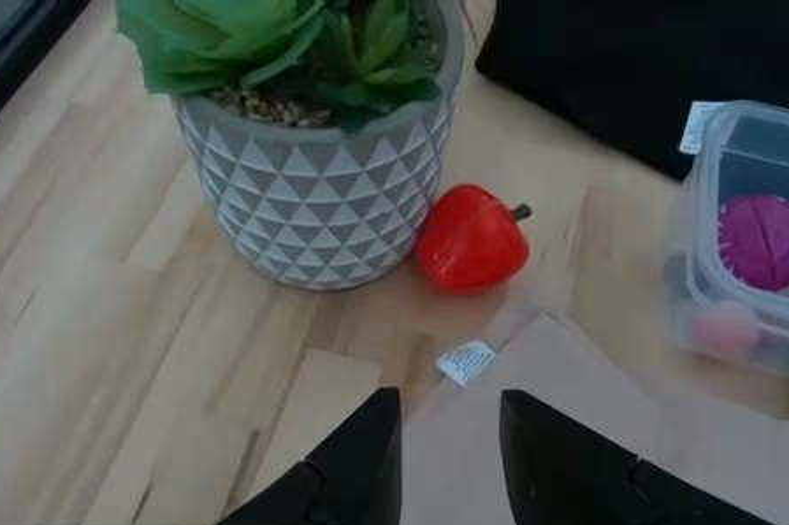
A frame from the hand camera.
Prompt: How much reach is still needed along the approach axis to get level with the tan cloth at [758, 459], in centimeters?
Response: 15.5 centimeters.

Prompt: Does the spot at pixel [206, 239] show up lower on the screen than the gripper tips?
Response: Nope.

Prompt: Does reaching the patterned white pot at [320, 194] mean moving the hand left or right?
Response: Left.

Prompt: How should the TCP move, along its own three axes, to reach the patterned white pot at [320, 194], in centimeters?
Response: Left 4.5 centimeters, then up 2.3 centimeters, then forward 15.2 centimeters.

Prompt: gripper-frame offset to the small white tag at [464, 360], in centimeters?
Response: Right 2.3 centimeters, then down 6.8 centimeters, then forward 18.1 centimeters.

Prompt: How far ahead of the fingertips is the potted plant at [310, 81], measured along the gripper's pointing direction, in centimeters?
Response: 14.1 centimeters.

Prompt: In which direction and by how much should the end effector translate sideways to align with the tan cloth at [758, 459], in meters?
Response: Right 0.175 meters.

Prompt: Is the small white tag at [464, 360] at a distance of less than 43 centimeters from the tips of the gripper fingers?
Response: Yep.

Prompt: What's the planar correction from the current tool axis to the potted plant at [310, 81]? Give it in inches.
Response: Left 1.8 inches, then up 2.7 inches.

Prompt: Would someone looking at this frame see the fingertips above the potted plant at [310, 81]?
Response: Nope.

